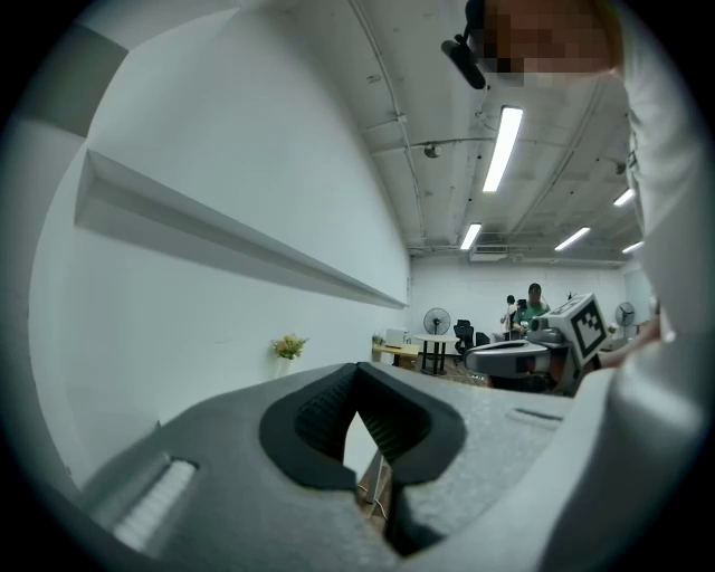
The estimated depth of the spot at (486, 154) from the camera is 1.74 meters.
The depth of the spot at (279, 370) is 0.83 meters.
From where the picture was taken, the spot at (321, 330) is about 1.20 meters away.
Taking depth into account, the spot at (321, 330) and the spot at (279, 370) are 0.43 meters apart.
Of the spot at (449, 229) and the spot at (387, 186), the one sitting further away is the spot at (449, 229).
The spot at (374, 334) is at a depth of 2.37 meters.
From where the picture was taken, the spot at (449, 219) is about 3.42 meters away.
